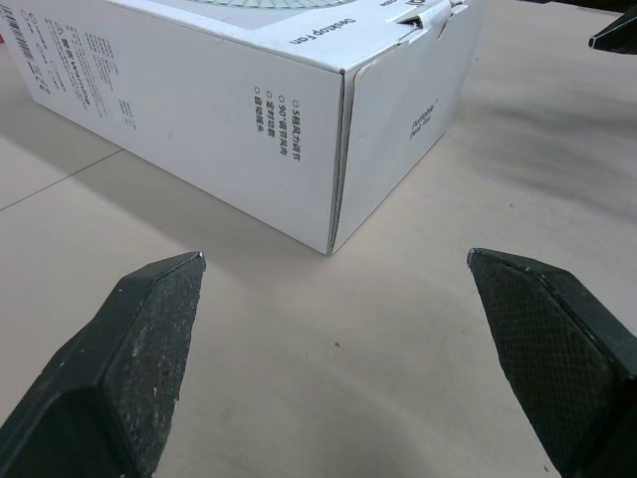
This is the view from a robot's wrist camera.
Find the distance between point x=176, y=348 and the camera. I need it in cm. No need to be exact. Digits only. 8
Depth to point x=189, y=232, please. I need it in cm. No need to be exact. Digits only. 19
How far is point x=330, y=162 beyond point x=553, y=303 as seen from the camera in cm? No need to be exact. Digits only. 8
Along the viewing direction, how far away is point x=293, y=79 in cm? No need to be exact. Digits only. 13
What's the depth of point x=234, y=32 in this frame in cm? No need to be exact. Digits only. 14
